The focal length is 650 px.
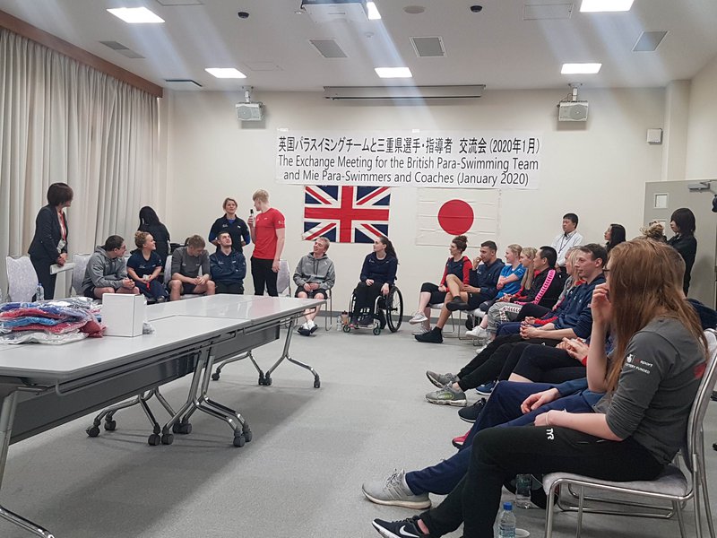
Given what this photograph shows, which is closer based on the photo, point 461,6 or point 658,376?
point 658,376

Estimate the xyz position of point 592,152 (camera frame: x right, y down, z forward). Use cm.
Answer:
(286, -142, 792)

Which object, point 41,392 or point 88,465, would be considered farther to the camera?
point 88,465

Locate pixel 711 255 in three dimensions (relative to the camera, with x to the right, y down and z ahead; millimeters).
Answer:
(3176, -125, 5848)

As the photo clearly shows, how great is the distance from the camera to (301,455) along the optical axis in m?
3.13

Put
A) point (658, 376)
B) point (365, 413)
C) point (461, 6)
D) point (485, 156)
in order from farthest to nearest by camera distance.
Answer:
point (485, 156)
point (461, 6)
point (365, 413)
point (658, 376)

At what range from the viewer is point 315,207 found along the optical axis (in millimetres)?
8672

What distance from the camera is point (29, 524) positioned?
79.7 inches

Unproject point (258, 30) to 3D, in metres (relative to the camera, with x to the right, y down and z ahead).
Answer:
(-0.93, -2.22, 6.03)

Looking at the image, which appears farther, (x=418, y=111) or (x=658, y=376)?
(x=418, y=111)

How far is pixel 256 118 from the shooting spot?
28.1 ft

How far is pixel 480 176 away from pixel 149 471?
6.28m

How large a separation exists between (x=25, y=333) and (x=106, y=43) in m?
5.23

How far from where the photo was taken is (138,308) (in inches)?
103

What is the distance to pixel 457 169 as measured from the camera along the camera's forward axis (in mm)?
8281

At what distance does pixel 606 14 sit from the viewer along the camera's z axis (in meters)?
5.23

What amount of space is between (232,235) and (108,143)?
1.90m

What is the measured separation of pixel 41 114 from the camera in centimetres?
660

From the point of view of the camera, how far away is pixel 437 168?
8.34m

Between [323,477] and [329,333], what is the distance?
4295 mm

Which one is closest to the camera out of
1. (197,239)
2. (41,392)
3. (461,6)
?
(41,392)

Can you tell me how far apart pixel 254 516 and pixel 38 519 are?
2.47 feet

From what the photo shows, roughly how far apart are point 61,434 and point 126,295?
1157mm
